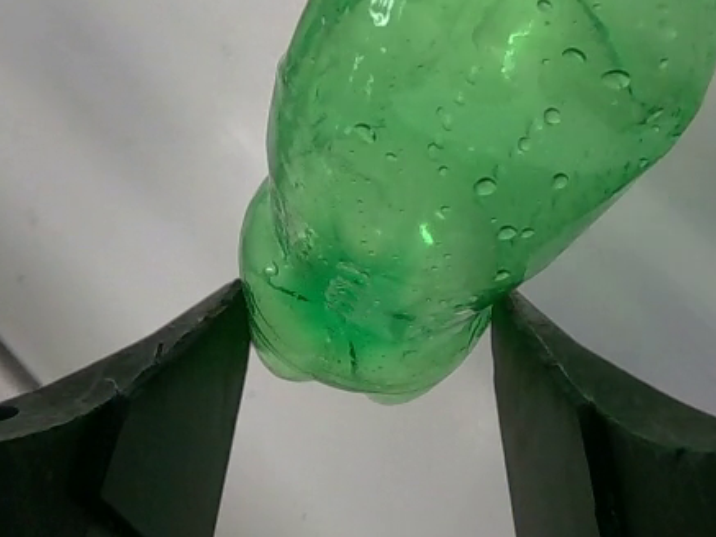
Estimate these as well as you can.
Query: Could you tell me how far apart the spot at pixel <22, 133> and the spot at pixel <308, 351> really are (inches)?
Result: The spot at pixel <22, 133> and the spot at pixel <308, 351> are 12 in apart.
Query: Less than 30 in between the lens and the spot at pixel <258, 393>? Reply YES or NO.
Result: YES
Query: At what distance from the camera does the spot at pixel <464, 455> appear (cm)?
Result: From where the picture was taken, the spot at pixel <464, 455> is about 32 cm away.
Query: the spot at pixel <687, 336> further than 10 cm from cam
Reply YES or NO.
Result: YES
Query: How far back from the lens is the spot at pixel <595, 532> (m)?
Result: From where the picture was taken, the spot at pixel <595, 532> is about 0.07 m away.
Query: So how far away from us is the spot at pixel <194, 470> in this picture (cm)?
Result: The spot at pixel <194, 470> appears at a camera distance of 11 cm.
